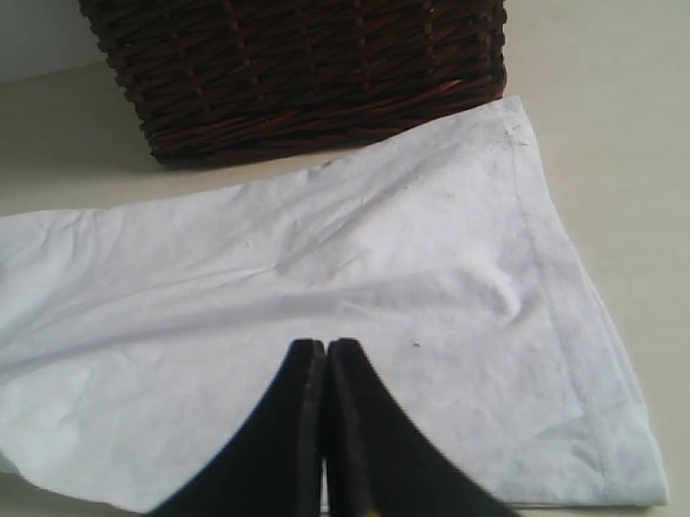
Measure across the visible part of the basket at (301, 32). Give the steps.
True span: about 27.9 cm
Opposite edges: (107, 56), (503, 56)
Span in pixels = 503 - 107 = 396 px
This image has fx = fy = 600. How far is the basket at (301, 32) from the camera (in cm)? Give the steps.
Depth = focal length * true span / span in pixels = 600 * 27.9 / 396 = 42.3 cm
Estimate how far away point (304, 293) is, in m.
0.350
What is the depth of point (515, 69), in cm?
49.0
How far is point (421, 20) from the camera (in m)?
0.397
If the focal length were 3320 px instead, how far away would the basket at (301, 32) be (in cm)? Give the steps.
Depth = focal length * true span / span in pixels = 3320 * 27.9 / 396 = 233.9 cm
